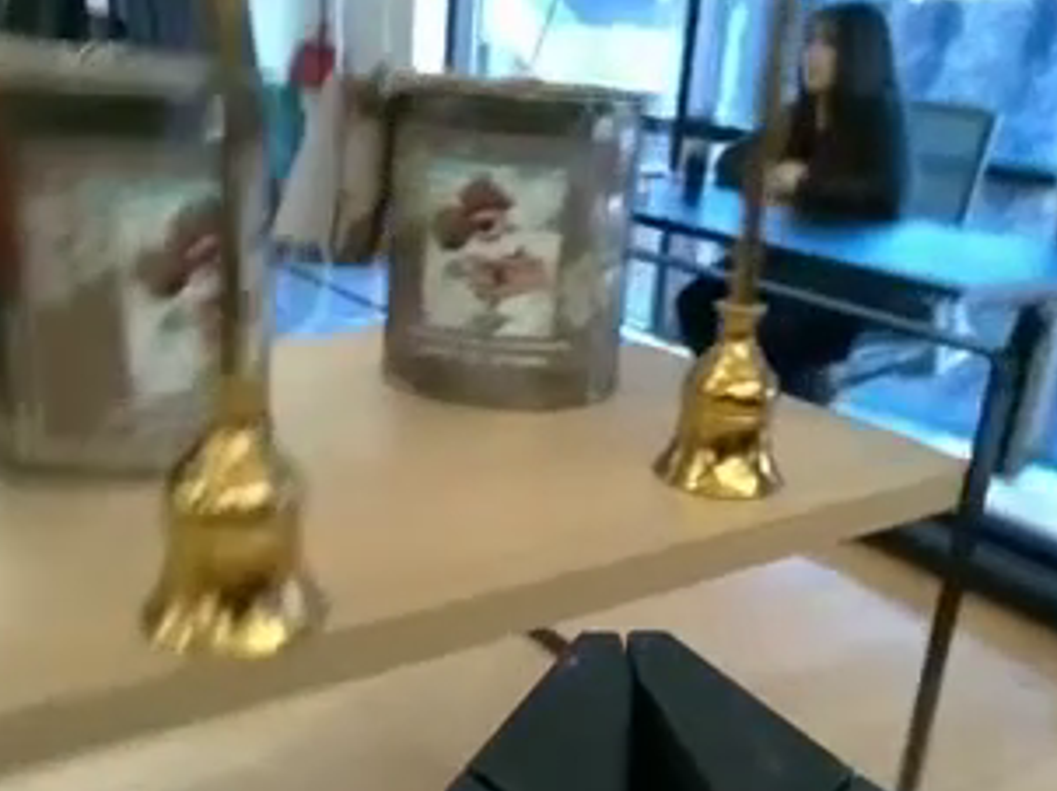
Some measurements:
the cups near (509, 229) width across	7.4 centimeters
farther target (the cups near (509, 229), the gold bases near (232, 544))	the cups
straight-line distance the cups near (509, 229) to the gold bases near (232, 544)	15.6 centimeters
